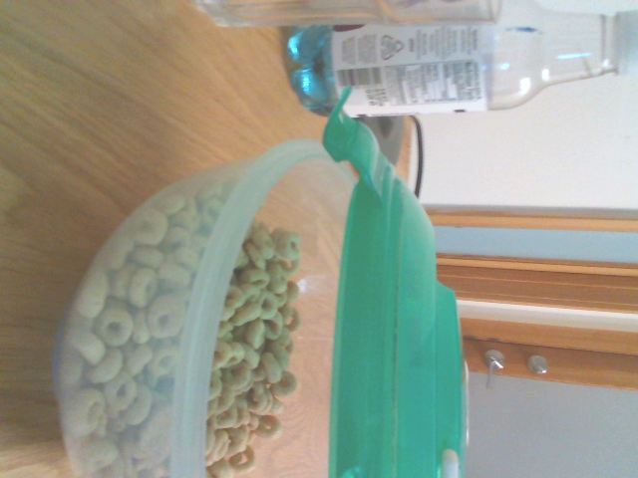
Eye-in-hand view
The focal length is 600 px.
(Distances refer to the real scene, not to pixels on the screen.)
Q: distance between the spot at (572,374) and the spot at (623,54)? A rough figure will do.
About 0.96 m apart.
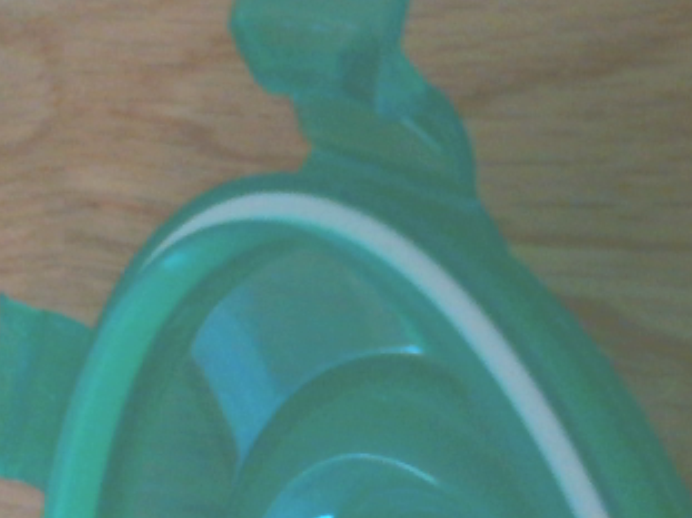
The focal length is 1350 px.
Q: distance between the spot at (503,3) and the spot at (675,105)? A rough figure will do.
About 0.03 m apart.
